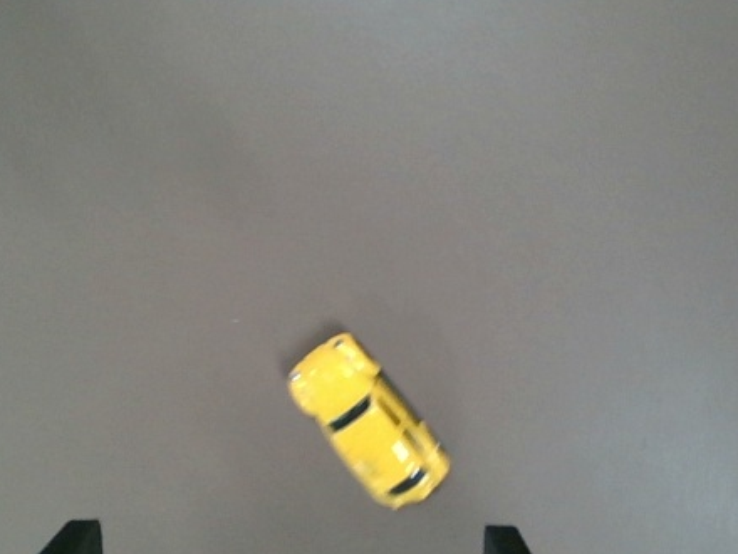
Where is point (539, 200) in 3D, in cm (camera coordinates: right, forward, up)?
(9.2, 35.9, 4.1)

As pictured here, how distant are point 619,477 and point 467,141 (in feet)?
0.69

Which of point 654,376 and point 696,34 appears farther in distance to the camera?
point 654,376

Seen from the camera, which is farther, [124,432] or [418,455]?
[124,432]

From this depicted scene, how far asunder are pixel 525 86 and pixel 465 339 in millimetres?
141

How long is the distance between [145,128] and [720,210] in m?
0.32

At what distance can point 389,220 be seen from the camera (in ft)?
1.20

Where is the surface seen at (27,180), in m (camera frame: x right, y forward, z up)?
(-0.200, 0.372, 0.057)

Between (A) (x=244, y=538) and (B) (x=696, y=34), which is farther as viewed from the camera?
(A) (x=244, y=538)

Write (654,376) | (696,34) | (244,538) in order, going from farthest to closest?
1. (244,538)
2. (654,376)
3. (696,34)

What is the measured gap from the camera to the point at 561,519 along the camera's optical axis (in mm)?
381

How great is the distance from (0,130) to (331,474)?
28.0 centimetres

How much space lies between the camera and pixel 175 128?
1.196 feet

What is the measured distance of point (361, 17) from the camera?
352 mm

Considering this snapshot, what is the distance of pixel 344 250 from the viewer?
1.210ft

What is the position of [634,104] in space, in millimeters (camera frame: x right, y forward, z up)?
(140, 351, 90)

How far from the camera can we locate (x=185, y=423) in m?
0.39

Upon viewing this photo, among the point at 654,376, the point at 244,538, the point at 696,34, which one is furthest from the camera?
the point at 244,538

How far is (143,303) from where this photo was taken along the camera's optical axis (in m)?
0.38

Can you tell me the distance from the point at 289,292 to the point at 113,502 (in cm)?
17.7

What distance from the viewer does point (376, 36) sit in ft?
1.16

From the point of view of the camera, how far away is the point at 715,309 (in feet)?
1.19

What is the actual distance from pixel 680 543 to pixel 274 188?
1.025 ft
